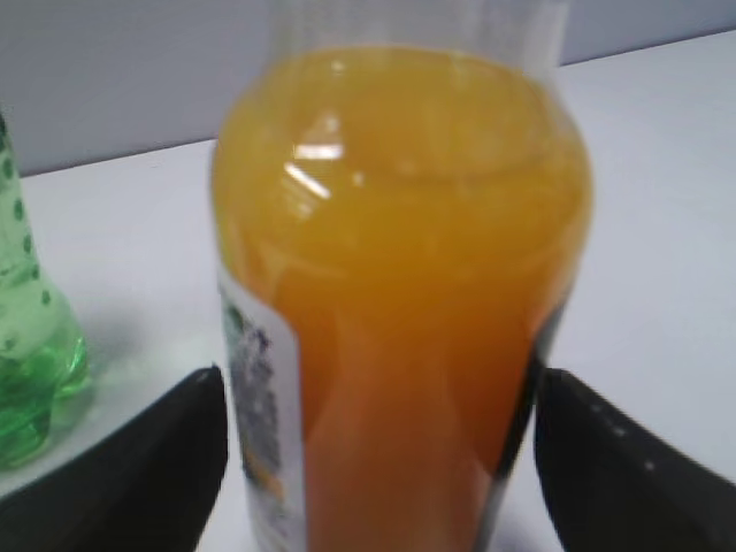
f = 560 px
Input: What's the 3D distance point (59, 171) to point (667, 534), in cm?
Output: About 34.9 cm apart.
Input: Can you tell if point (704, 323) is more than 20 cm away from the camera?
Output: yep
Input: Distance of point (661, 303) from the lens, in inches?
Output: About 10.1 in.
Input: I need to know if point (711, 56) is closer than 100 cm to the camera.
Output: yep
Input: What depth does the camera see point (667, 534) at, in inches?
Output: I'd say 2.8 in.
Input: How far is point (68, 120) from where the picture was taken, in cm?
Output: It's about 30.8 cm away.
